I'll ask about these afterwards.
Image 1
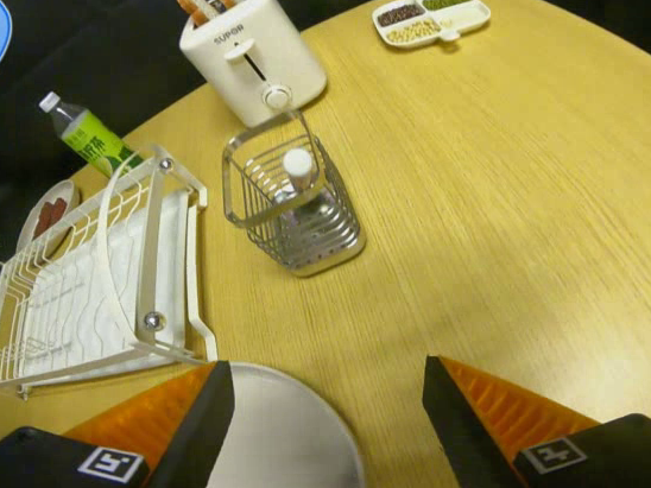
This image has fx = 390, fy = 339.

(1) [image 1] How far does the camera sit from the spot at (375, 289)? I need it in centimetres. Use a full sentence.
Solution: The camera's distance to the spot at (375, 289) comes out to 27.1 centimetres.
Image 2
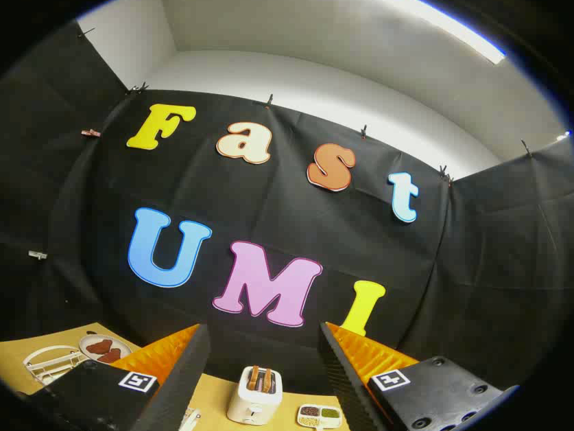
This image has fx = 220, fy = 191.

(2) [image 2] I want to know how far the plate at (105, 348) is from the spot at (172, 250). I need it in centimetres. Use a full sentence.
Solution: The distance separating the plate at (105, 348) and the spot at (172, 250) is roughly 51.7 centimetres.
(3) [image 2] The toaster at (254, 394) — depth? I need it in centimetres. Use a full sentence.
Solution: From the lens, the toaster at (254, 394) is about 37.9 centimetres away.
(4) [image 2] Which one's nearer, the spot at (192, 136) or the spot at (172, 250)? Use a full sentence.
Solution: Between the spot at (192, 136) and the spot at (172, 250), the one closer to the camera is the spot at (172, 250).
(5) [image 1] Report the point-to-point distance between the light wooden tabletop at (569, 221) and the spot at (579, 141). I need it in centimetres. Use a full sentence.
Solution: Taking depth into account, the light wooden tabletop at (569, 221) and the spot at (579, 141) are 8.8 centimetres apart.
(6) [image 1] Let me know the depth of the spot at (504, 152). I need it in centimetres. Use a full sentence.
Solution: The spot at (504, 152) has a depth from the camera of 28.2 centimetres.
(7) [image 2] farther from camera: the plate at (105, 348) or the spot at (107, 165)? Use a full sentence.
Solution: Between the plate at (105, 348) and the spot at (107, 165), the object deeper in the scene is the spot at (107, 165).
